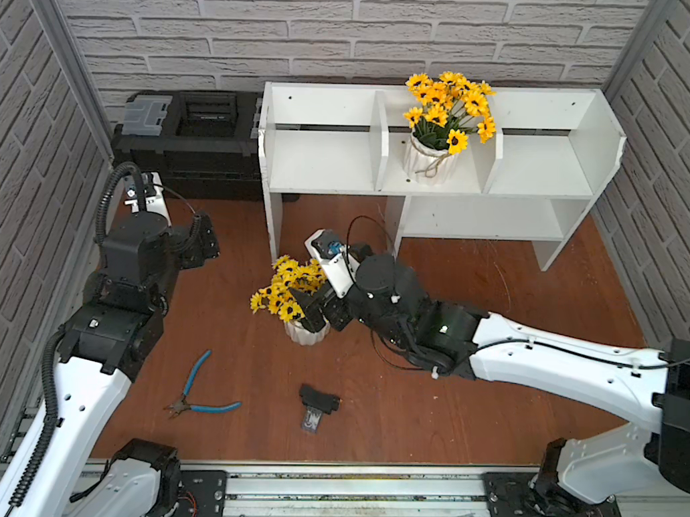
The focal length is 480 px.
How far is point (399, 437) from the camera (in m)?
0.82
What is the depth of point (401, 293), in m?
0.54
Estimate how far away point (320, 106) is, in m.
0.87
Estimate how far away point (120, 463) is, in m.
0.64
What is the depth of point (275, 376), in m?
0.88
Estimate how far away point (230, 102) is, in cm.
103.1
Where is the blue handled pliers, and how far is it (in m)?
(183, 406), 0.840 m
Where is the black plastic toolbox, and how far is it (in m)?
(195, 144), 1.010 m
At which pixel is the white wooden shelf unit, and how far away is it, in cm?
(549, 151), 90.2 cm
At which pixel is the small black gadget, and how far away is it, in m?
(316, 405), 0.835 m
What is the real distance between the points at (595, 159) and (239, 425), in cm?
79.2
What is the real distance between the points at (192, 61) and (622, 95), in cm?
96.6
